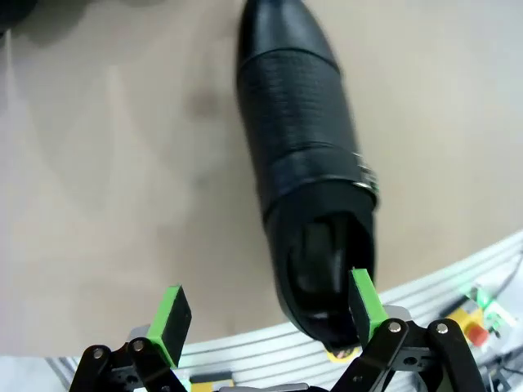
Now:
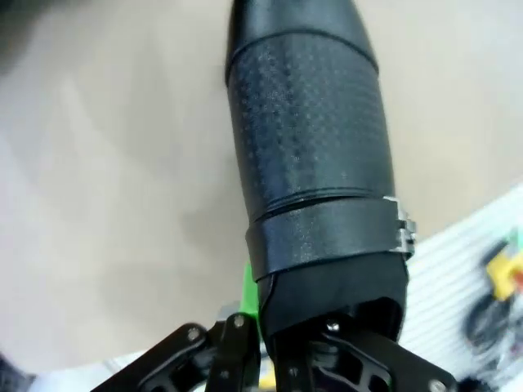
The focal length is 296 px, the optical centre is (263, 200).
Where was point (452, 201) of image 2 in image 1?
[431, 256]
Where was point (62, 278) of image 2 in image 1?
[55, 269]
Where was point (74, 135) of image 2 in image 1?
[109, 130]
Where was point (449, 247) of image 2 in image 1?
[413, 298]
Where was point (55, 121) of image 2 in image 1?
[91, 110]
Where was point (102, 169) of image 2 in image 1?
[130, 171]
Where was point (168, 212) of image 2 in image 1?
[187, 226]
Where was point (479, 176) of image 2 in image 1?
[457, 238]
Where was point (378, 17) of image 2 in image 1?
[406, 92]
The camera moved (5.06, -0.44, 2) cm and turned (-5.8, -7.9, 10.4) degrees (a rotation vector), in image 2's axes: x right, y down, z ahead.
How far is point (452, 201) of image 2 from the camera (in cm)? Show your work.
Match in image 1: (431, 256)
Lens distortion: too large to triangulate
Depth ≈ 24.4 cm
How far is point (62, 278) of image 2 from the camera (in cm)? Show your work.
Match in image 1: (55, 269)
Lens distortion: too large to triangulate
Depth ≈ 25.1 cm
